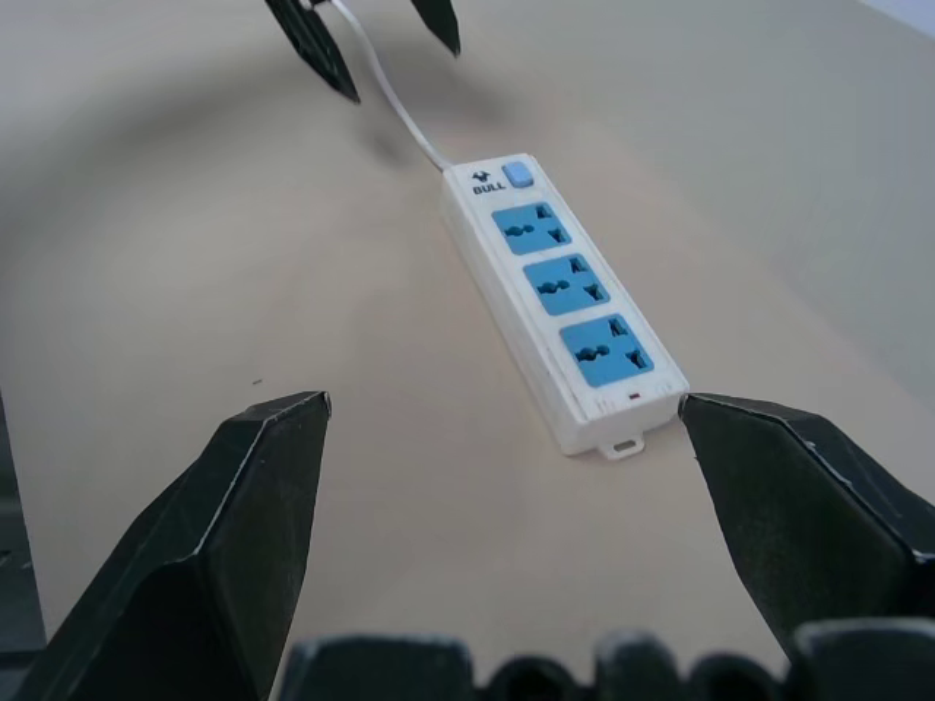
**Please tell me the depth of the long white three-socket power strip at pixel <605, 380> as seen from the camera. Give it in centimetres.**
25.4 centimetres, roughly.

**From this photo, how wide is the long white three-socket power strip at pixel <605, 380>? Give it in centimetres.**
The long white three-socket power strip at pixel <605, 380>: about 6.3 centimetres.

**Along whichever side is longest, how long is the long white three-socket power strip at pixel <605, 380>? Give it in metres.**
I'd say 0.180 metres.

